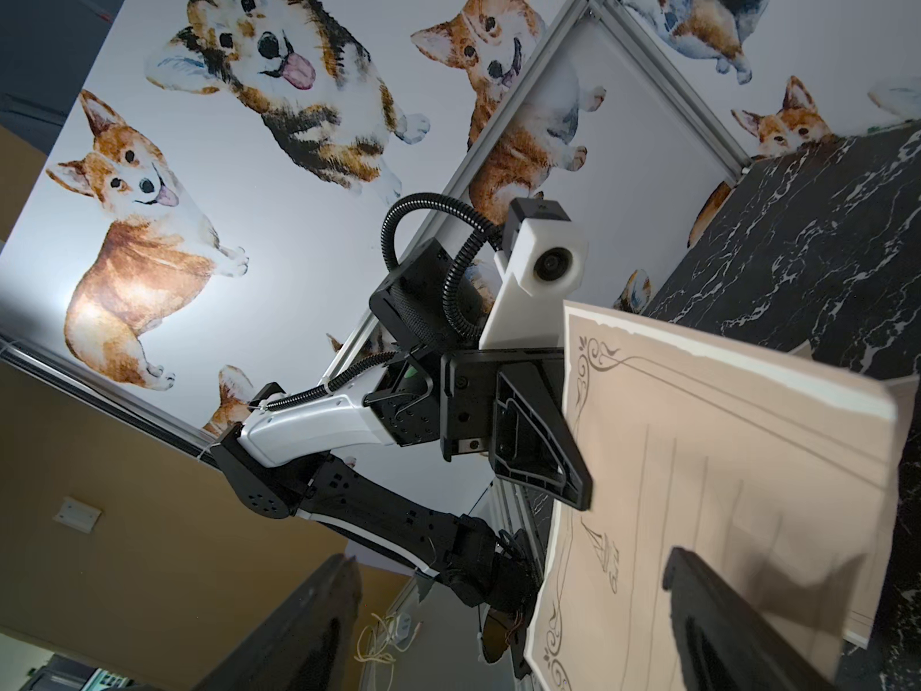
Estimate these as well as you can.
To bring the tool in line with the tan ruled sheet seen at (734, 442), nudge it right.
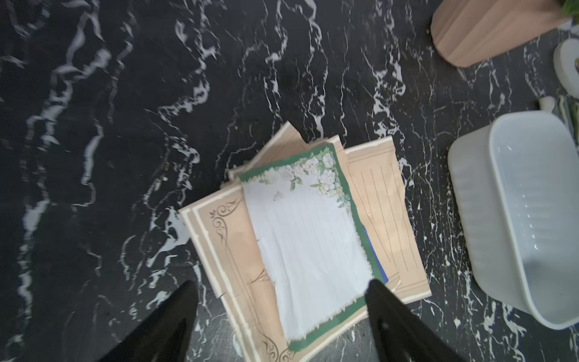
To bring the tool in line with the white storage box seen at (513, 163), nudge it right.
